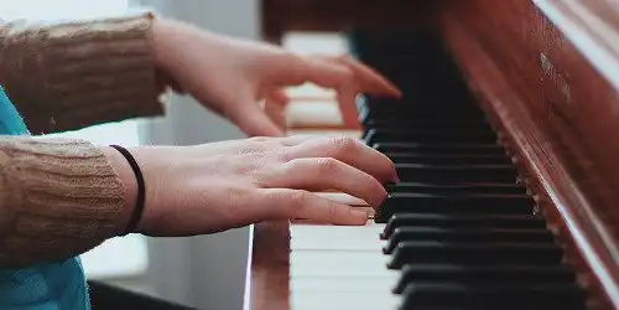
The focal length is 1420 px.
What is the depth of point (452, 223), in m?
0.767
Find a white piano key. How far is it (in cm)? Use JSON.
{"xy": [344, 284], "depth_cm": 73.0}
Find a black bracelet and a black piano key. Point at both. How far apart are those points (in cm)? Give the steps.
Black bracelet: at (139, 190), depth ≈ 75.8 cm
Black piano key: at (483, 274), depth ≈ 71.3 cm
Gap in the image plane ≈ 18.3 cm
Depth gap = 75.8 - 71.3 = 4.5 cm
Straight-line distance = sqrt(gap in the image plane^2 + depth gap^2) = sqrt(18.3^2 + 4.5^2) = 18.8 cm
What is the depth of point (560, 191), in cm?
76.4
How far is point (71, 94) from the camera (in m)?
0.964
